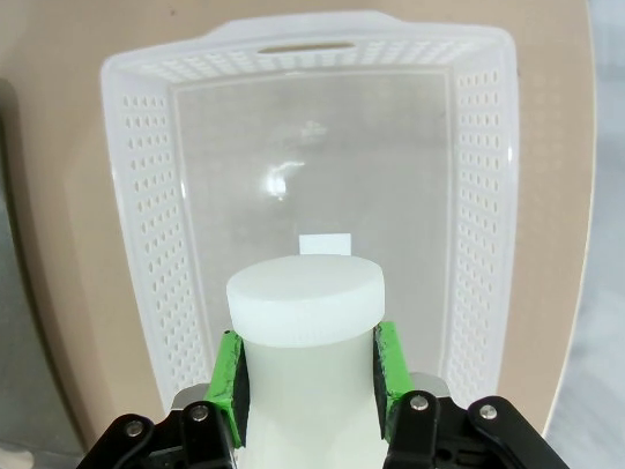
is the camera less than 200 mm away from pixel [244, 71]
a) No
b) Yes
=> a) No
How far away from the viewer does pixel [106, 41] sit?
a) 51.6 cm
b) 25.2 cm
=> b) 25.2 cm
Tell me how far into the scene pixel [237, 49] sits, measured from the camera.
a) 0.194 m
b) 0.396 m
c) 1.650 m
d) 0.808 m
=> a) 0.194 m
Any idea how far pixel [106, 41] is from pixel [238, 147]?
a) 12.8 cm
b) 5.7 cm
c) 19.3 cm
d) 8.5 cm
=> a) 12.8 cm
